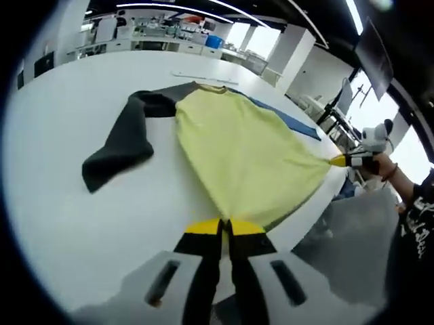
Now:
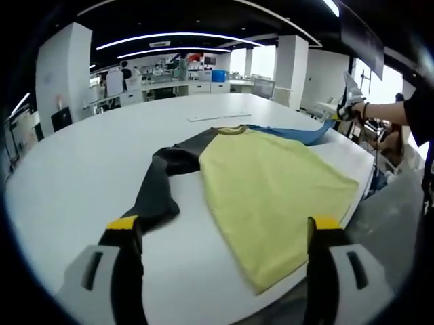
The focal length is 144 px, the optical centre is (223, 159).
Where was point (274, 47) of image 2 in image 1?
[279, 31]
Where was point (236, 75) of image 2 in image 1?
[231, 46]
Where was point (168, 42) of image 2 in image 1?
[173, 0]
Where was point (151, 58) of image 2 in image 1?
[150, 12]
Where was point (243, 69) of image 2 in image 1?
[239, 42]
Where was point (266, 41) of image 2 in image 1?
[273, 24]
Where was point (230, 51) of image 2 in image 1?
[232, 23]
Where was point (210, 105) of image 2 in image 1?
[197, 64]
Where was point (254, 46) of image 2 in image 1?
[259, 25]
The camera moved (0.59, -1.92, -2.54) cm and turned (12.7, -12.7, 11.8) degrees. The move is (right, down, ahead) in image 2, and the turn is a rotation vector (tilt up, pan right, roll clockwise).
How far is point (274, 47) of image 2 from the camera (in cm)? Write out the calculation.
Same point in image 1: (279, 31)
Lens distortion: too large to triangulate
Depth by eye ~ 423.5 cm
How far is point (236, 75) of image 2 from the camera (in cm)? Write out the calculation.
Same point in image 1: (231, 46)
Lens distortion: too large to triangulate
Depth by eye ~ 500.1 cm
